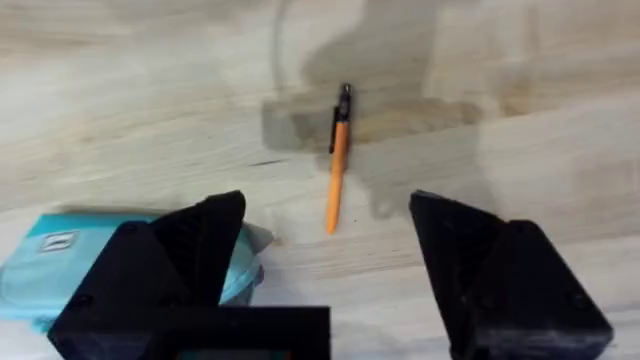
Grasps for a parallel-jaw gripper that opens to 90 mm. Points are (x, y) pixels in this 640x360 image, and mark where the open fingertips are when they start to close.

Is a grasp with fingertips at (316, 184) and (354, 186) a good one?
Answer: Yes

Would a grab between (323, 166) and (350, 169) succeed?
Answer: Yes

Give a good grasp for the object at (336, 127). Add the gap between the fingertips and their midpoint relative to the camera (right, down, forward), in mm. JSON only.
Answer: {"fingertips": [[322, 156], [352, 158]], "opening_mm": 28, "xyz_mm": [12, -16, 339]}

